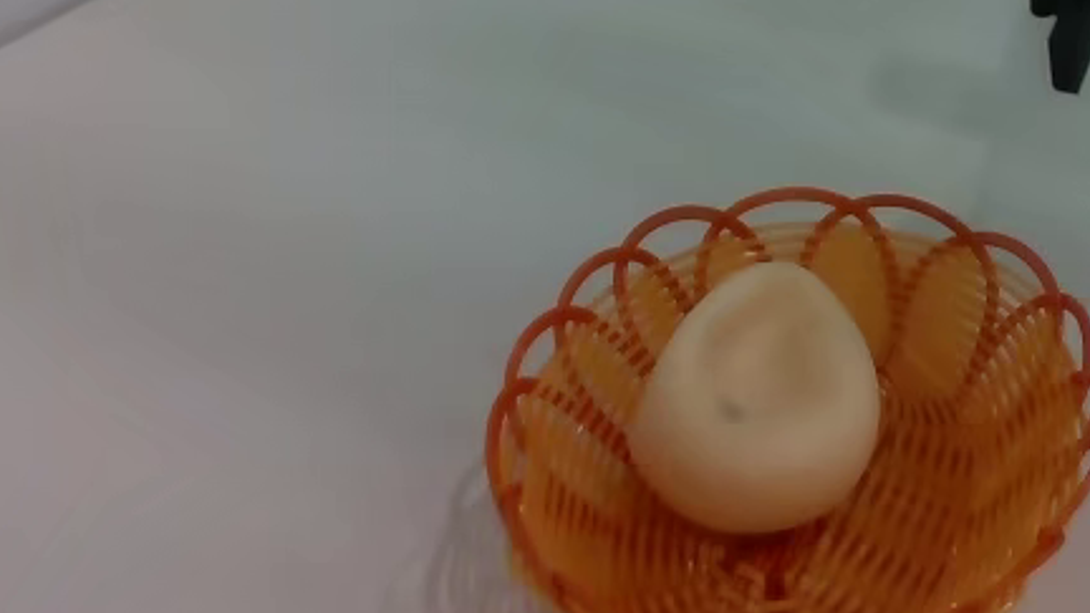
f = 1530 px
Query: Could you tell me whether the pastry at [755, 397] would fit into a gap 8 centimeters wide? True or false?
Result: true
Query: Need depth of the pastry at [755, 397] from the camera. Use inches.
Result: 13.5 inches
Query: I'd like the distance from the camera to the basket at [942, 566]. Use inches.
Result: 13.3 inches
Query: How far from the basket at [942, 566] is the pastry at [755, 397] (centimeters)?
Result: 5.5 centimeters
